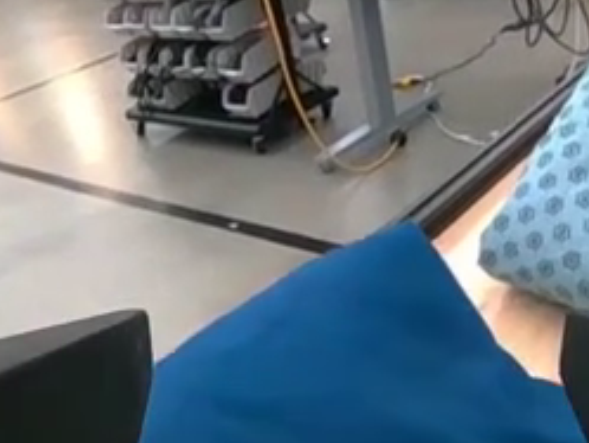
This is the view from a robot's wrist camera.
**Depth of the point at column 393, row 422 from the viewer, in m?**
0.24 metres

**The point at column 22, row 65 — depth, in m?**
4.62 metres

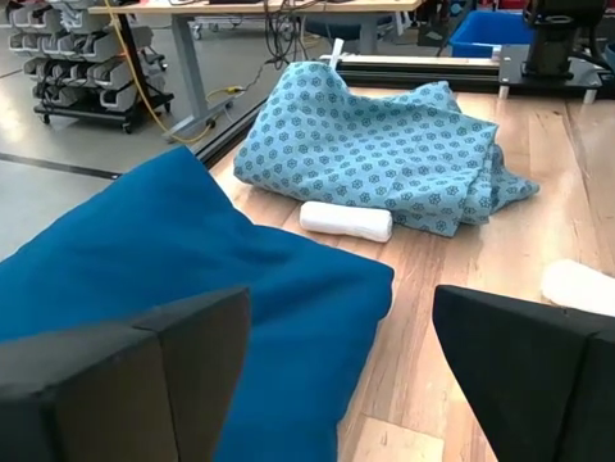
**Depth of the point at column 442, row 36 from the viewer, in m?**
1.78 metres

**The point at column 488, row 179 — depth, in m?**
0.35 metres

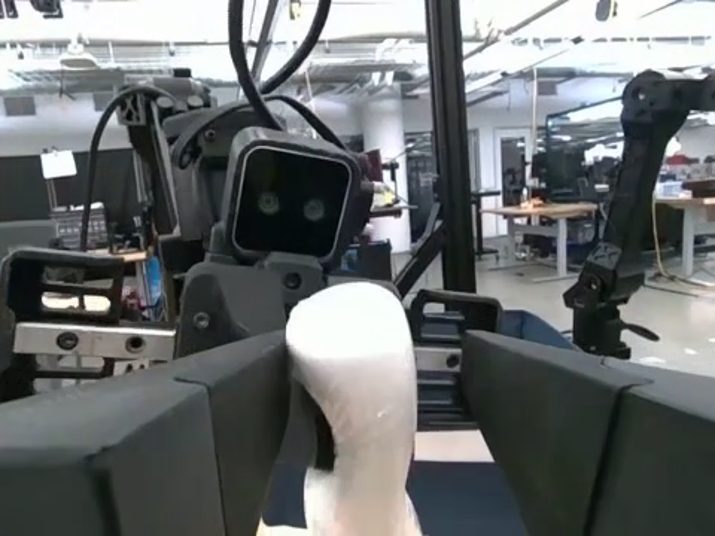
**Depth of the point at column 577, row 295 from the viewer, in m?**
0.72 metres

**The point at column 517, row 471 — depth, in m?**
0.09 metres

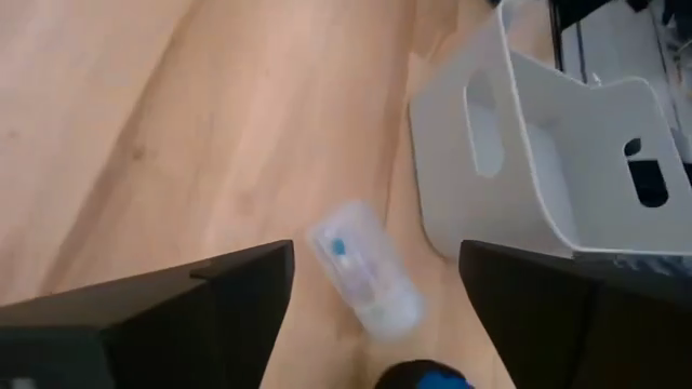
**Depth of the point at column 423, row 198 from the viewer, in m?**
0.21 metres

**The point at column 484, row 307 — depth, in m?**
0.09 metres

